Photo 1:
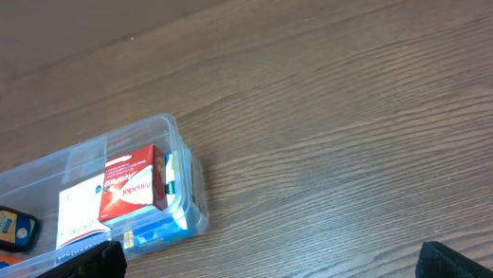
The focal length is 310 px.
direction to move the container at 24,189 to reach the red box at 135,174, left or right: right
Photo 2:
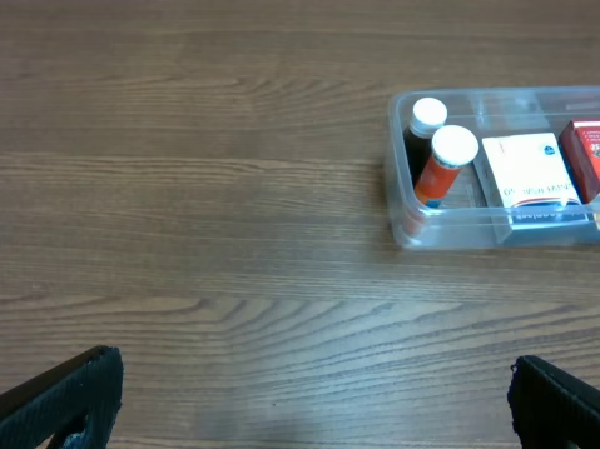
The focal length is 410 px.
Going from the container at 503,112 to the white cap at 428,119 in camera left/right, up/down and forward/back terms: 91 millimeters left, 23 millimeters down and 57 millimeters back.
